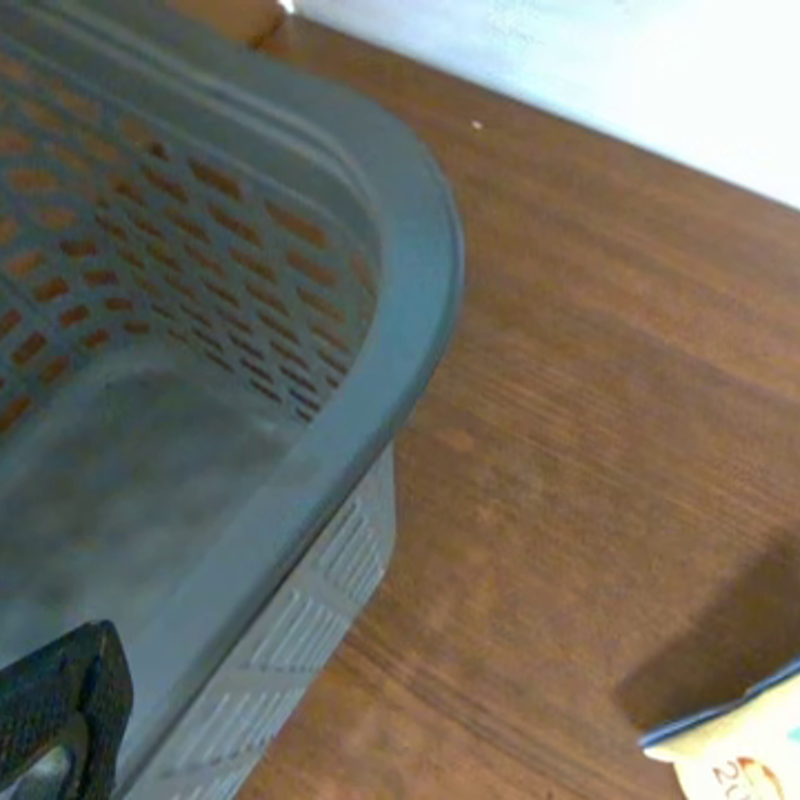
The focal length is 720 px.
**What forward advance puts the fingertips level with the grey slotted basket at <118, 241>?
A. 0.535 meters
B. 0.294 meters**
B. 0.294 meters

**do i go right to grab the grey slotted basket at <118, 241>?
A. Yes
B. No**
B. No

